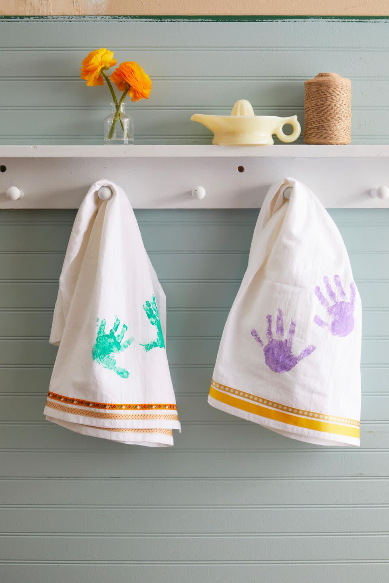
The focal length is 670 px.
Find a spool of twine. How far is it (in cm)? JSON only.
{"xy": [328, 109], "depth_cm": 106.3}
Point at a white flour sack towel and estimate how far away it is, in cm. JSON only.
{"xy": [110, 332], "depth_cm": 104.8}
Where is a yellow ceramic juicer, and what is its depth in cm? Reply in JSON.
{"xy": [248, 127], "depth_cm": 103.7}
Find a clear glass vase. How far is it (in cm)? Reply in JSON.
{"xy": [118, 127], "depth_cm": 110.3}
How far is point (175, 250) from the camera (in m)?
1.156
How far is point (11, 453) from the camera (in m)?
1.172
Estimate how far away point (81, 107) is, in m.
1.127
